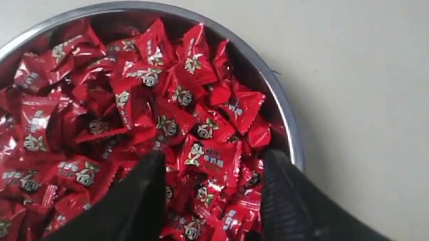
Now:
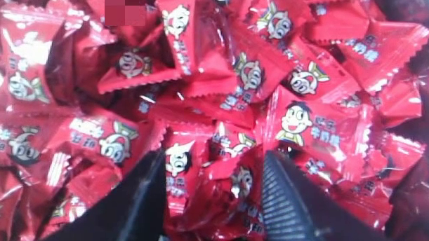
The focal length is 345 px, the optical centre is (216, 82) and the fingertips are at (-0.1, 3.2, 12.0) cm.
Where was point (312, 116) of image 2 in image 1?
[204, 148]
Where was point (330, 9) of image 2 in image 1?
[215, 87]
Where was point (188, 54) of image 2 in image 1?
[128, 116]
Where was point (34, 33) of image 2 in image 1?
[40, 111]
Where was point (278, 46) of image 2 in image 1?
[187, 110]
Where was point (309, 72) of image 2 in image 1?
[207, 124]
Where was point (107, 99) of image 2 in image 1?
[81, 150]
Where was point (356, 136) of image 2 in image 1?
[234, 160]
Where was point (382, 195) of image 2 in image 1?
[253, 195]
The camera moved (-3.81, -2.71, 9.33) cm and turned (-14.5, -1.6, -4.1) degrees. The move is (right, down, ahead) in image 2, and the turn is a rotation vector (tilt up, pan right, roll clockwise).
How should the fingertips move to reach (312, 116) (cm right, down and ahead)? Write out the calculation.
Same point in image 1: (204, 148)
Lens distortion: small
Without the rotation = (204, 148) rotated by (14.5, 1.6, 4.1) degrees = (212, 59)
Parallax in x = 212 - 312 = -100 px
Pixels from centre = 212 - 216 = -4 px
Depth = (focal length * move right - pixels from centre * move ahead) / parallax = (345 * (-3.81) - (-4) * 9.33) / (-100) = (-1314.45 - (-37.32)) / (-100) = -1277.13 / (-100) = 12.8 cm
Right of the camera = (x - centre x) * depth / focal length = (312 - 216) * 12.8 / 345 = 3.6 cm
Down from the camera = (y - centre y) * depth / focal length = (116 - 82) * 12.8 / 345 = 1.3 cm
Offset = (right, down, depth) - fingertips = (3.6, 1.3, 12.8) - (-0.1, 3.2, 12.0) = (3.7, -1.9, 0.8) cm
Between the fingers? maybe
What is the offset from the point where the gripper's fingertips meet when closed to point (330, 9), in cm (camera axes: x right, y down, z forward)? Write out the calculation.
Same point in image 1: (215, 87)
Lens distortion: small
Without the rotation = (215, 87) rotated by (14.5, 1.6, 4.1) degrees = (228, -2)
Parallax in x = 228 - 330 = -102 px
Pixels from centre = 228 - 216 = 12 px
Depth = (focal length * move right - pixels from centre * move ahead) / parallax = (345 * (-3.81) - 12 * 9.33) / (-102) = (-1314.45 - 111.96) / (-102) = -1426.41 / (-102) = 14.0 cm
Right of the camera = (x - centre x) * depth / focal length = (330 - 216) * 14.0 / 345 = 4.6 cm
Down from the camera = (y - centre y) * depth / focal length = (9 - 82) * 14.0 / 345 = -3.0 cm
Offset = (right, down, depth) - fingertips = (4.6, -3.0, 14.0) - (-0.1, 3.2, 12.0) = (4.7, -6.2, 2.0) cm
Between the fingers? no
